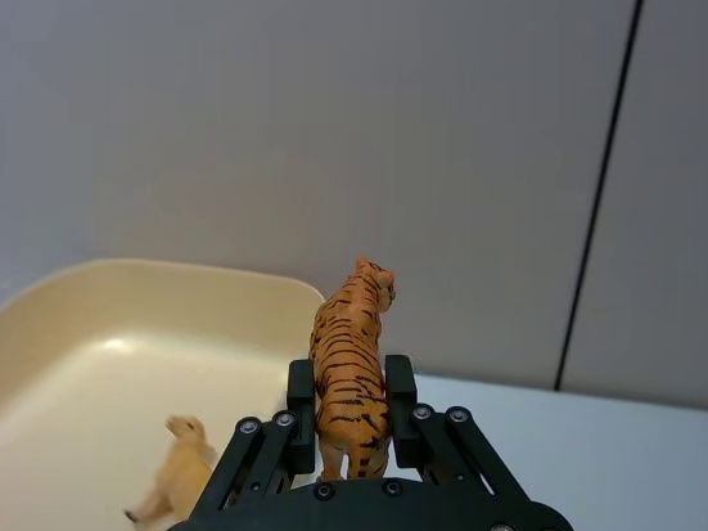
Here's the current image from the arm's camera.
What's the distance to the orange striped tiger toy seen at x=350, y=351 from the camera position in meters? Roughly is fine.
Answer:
~0.17 meters.
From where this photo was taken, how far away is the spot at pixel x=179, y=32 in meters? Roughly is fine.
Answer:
~0.32 meters.
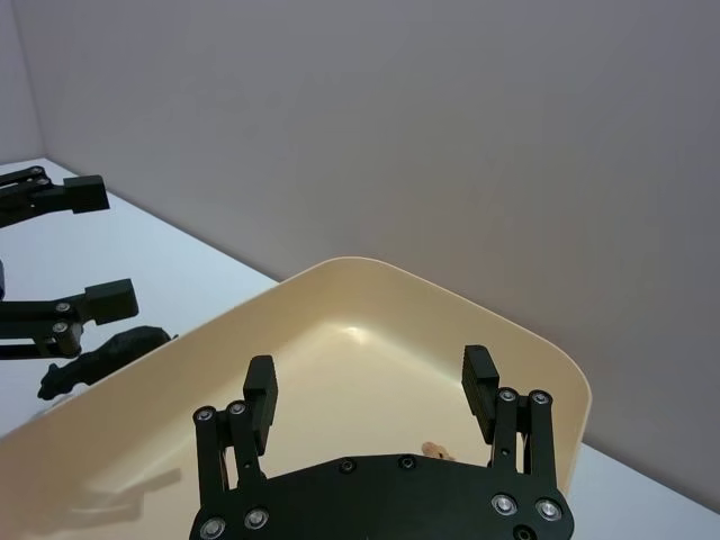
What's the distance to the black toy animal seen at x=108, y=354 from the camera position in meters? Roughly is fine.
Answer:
~0.33 meters.
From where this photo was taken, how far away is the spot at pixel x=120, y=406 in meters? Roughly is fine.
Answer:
~0.28 meters.
